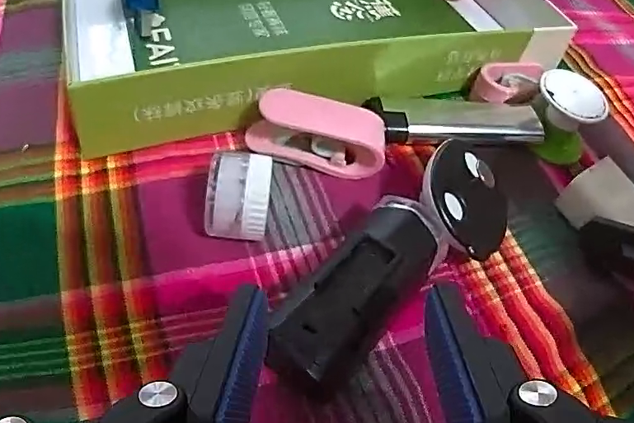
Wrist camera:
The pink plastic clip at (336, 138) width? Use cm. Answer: 2.5 centimeters
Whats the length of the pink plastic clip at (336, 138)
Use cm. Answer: 4.3 centimeters
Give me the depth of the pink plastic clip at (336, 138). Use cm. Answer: 17.3 centimeters
